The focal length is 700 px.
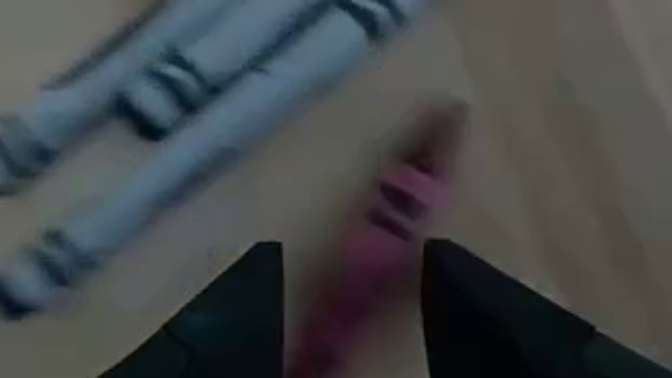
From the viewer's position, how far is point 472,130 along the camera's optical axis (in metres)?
0.12

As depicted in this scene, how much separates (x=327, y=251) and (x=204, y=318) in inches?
1.55

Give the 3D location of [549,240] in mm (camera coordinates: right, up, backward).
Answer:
(34, -8, -116)

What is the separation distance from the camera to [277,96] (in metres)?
0.11

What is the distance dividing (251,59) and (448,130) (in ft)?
0.11

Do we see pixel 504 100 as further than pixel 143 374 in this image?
Yes

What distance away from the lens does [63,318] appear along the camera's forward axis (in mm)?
113

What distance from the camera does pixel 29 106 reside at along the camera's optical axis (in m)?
0.11

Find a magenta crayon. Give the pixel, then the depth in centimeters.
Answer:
(381, 245), 11.3 centimeters

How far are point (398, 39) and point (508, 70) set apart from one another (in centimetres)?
1.8

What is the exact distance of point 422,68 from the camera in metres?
0.11

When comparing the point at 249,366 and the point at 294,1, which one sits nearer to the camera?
the point at 249,366

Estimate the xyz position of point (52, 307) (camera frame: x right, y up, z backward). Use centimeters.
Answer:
(-4.6, -1.9, -11.3)

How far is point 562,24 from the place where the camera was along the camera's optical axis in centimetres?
11.5

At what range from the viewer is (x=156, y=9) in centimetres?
11.2

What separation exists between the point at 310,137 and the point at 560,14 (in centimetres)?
4.5

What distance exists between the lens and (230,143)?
11.1 cm
